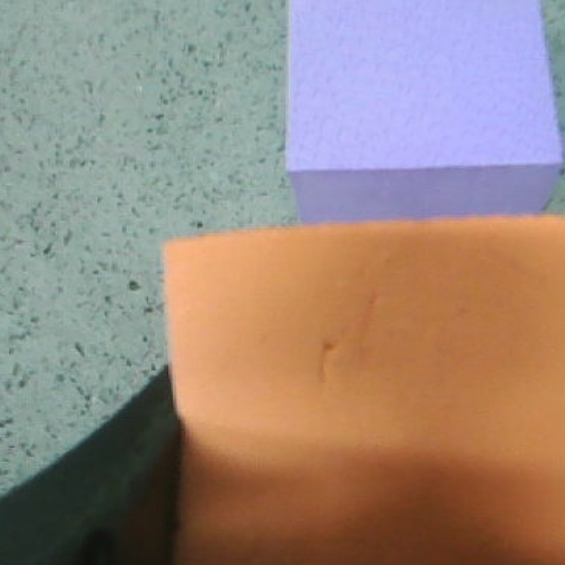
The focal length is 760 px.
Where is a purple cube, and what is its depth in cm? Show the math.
Position in the image: (423, 101)
Edges: (289, 89), (551, 83)
Apparent span = sqrt((551 - 289)^2 + (89 - 83)^2) = 262 px
Actual span: about 5.9 cm
Depth = focal length * actual span / apparent span = 760 * 5.9 / 262 = 17.1 cm
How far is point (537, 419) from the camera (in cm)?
9.4
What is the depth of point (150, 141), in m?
0.23
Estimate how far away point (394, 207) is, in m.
0.18
